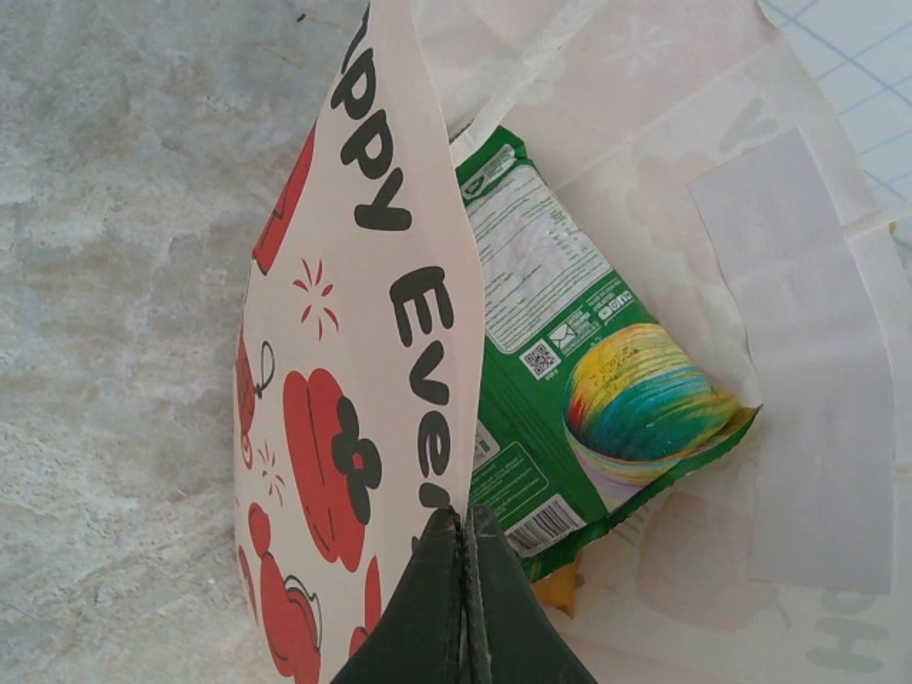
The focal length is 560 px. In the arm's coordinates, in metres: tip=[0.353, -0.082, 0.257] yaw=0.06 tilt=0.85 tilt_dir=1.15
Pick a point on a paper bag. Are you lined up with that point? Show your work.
Paper bag: pixel (315, 470)
Where the gripper would land if it went straight down: (401, 526)
Error right in the picture ≈ -0.008 m
Error up in the picture ≈ 0.013 m
Picture right, in the arm's axes = (cos(yaw), sin(yaw)) = (cos(0.06), sin(0.06)) = (0.998, 0.060)
Picture up, in the arm's axes = (-sin(yaw), cos(yaw)) = (-0.060, 0.998)
Move = error right * picture right + error up * picture up = -0.008 * (0.998, 0.060) + 0.013 * (-0.060, 0.998) = (-0.009, 0.012) m
Goal = tip + move = (0.353, -0.082) + (-0.009, 0.012) = (0.344, -0.070) m
Distance to move = sqrt((-0.009)^2 + 0.012^2) = 0.015 m
Lined up (within 0.02 m)? 0.015 < 0.02, so yes
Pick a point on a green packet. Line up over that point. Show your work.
Green packet: pixel (600, 413)
Where the gripper would land if it went straight down: (401, 526)
Error right in the picture ≈ 0.096 m
Error up in the picture ≈ 0.033 m
Picture right, in the arm's axes = (cos(yaw), sin(yaw)) = (cos(0.06), sin(0.06)) = (0.998, 0.060)
Picture up, in the arm's axes = (-sin(yaw), cos(yaw)) = (-0.060, 0.998)
Move = error right * picture right + error up * picture up = 0.096 * (0.998, 0.060) + 0.033 * (-0.060, 0.998) = (0.094, 0.039) m
Goal = tip + move = (0.353, -0.082) + (0.094, 0.039) = (0.447, -0.043) m
Distance to move = sqrt(0.094^2 + 0.039^2) = 0.102 m
Lined up before moving (within 0.02 m)? 0.102 >= 0.02, so no
